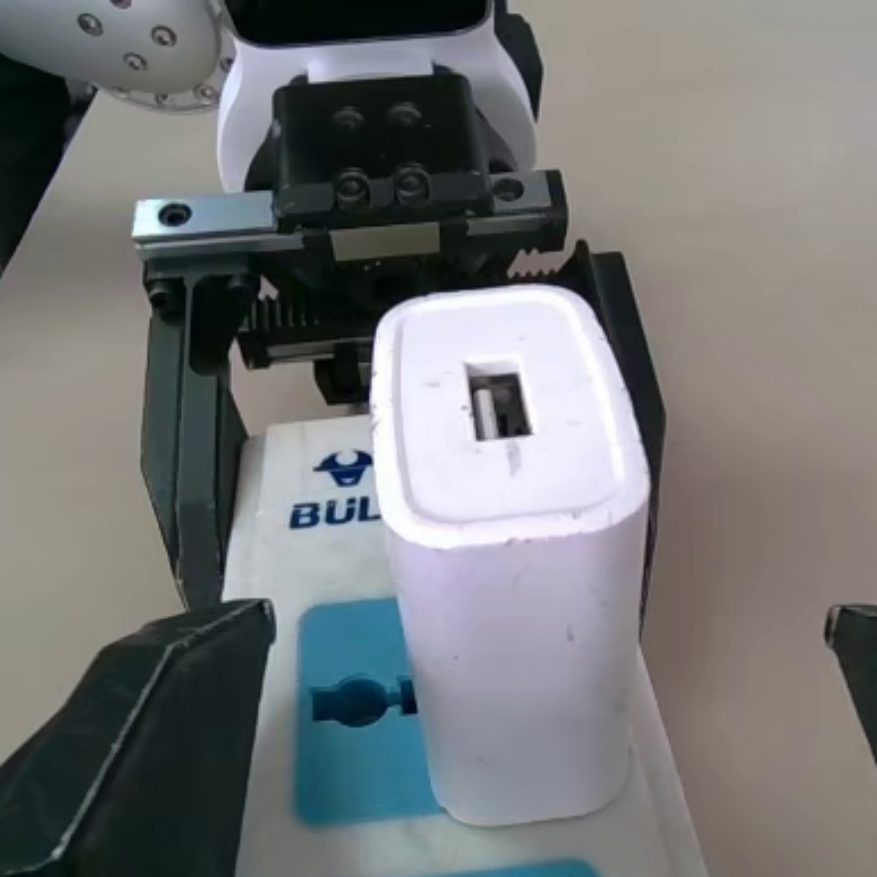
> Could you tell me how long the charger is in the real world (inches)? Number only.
2.6
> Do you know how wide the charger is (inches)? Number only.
1.0
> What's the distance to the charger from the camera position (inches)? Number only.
3.4
